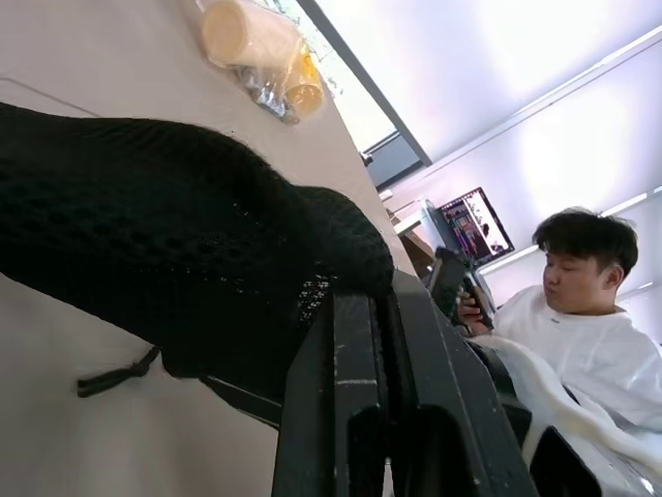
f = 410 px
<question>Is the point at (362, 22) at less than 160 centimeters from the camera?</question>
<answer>Yes</answer>
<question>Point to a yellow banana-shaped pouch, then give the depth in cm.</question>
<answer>I don't see the yellow banana-shaped pouch anywhere in the frame.</answer>
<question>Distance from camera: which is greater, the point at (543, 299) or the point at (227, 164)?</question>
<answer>The point at (543, 299)</answer>
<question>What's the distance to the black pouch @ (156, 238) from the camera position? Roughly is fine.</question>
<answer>9 centimeters</answer>
